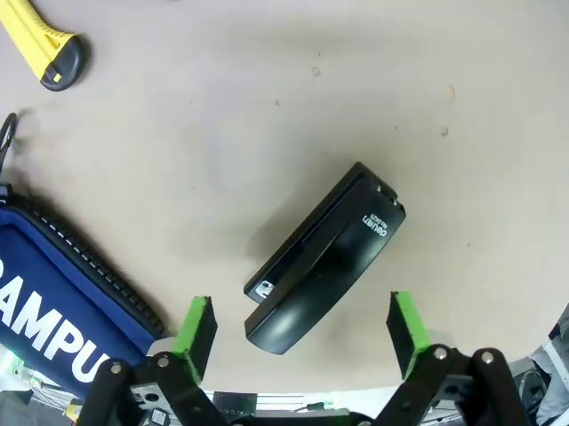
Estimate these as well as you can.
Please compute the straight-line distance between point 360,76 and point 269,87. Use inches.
About 1.9 in.
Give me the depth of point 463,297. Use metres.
It's roughly 0.231 m from the lens.
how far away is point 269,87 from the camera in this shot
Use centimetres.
I'd estimate 15.8 cm.
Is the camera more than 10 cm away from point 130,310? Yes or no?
Yes.
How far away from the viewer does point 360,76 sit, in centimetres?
Close to 15.5 cm.
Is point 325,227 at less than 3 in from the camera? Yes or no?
No.
